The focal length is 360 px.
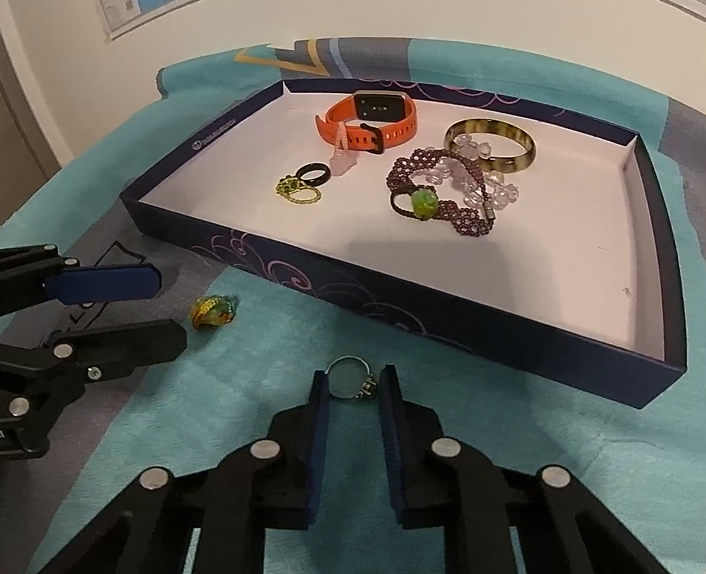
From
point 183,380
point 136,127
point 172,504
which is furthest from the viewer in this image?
point 136,127

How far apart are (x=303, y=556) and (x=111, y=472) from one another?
89 mm

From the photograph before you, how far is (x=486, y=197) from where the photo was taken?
167mm

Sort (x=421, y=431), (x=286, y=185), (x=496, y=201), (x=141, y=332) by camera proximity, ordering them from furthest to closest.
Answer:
1. (x=286, y=185)
2. (x=496, y=201)
3. (x=141, y=332)
4. (x=421, y=431)

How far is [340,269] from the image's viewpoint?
0.128 m

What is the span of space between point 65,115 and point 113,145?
0.855m

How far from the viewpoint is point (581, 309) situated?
0.432 feet

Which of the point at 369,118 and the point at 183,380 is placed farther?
the point at 369,118

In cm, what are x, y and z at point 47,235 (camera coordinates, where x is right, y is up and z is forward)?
(-28.5, 4.9, 24.5)

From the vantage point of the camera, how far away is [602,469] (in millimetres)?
90

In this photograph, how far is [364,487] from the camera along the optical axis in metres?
0.104

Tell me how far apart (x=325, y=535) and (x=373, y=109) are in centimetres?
26.4

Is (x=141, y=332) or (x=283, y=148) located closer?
(x=141, y=332)

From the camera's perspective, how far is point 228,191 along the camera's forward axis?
0.728 ft

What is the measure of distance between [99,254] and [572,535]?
278mm

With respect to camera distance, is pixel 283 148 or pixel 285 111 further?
pixel 285 111

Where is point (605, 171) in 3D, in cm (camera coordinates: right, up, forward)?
(17.0, 7.8, 19.0)

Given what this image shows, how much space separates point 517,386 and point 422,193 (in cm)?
10.3

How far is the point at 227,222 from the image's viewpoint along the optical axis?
19.9cm

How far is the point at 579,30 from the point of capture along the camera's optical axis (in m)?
0.208

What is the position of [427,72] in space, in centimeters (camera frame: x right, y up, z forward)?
(7.2, 20.7, 29.9)

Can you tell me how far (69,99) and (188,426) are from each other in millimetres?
1143

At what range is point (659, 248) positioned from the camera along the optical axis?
120 mm
